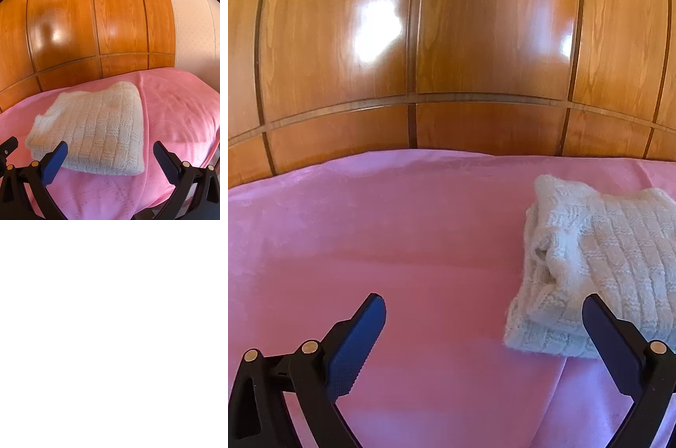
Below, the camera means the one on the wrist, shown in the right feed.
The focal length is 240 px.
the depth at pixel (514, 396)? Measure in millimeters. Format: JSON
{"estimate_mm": 157}

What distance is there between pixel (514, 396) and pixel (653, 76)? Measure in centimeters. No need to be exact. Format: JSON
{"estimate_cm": 85}

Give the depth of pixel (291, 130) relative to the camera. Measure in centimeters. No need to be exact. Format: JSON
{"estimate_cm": 46}

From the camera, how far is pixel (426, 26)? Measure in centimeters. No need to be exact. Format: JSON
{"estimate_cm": 38}

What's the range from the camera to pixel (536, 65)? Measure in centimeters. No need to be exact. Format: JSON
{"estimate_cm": 44}

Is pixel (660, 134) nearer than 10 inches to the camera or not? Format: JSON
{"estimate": false}

